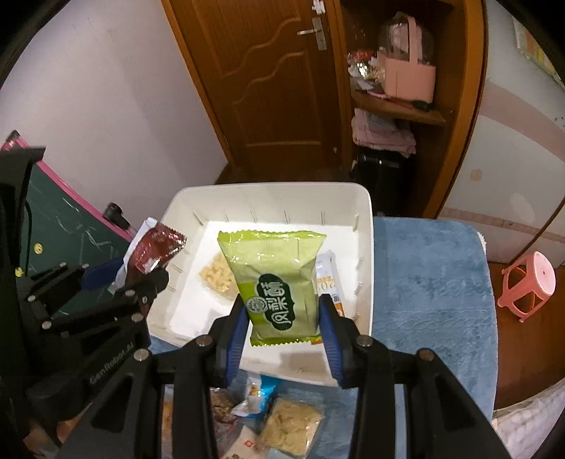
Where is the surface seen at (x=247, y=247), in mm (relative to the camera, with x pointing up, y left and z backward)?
(-2, 15, -94)

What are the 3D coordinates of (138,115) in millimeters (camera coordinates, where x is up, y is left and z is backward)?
(611, 689, -725)

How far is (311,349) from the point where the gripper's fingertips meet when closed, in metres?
0.16

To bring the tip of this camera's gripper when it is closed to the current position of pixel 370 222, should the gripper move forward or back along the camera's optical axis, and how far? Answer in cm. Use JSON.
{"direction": "forward", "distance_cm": 10.7}

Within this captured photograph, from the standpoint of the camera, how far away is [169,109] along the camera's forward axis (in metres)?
0.90

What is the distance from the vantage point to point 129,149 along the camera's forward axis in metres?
0.74

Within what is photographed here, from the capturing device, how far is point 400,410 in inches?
7.10

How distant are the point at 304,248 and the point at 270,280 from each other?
0.02 meters

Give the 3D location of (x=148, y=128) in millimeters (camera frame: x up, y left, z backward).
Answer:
(571, 666, -811)

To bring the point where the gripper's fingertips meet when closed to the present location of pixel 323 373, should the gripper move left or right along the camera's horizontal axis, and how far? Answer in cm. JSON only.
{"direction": "right", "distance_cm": 4.9}

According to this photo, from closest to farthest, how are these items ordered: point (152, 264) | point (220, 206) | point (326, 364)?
point (152, 264) < point (326, 364) < point (220, 206)

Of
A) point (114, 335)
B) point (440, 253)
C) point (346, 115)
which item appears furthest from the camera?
point (346, 115)

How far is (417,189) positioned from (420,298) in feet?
2.31

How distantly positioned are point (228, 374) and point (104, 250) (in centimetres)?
67.0

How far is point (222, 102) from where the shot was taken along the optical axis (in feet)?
3.73

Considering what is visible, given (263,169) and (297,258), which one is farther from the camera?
(263,169)

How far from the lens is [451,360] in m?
0.19

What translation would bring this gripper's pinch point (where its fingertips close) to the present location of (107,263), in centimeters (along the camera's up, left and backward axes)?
(2.0, 14.4, -0.4)

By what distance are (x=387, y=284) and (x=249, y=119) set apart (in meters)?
1.33

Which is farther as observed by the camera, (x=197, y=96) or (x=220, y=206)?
(x=197, y=96)

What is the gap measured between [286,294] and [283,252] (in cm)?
1.9

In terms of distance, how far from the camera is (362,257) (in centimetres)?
26.5

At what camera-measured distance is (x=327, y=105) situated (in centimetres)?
103.7

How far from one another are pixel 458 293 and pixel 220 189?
41.0 cm

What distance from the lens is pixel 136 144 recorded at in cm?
77.3

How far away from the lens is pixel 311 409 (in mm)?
192
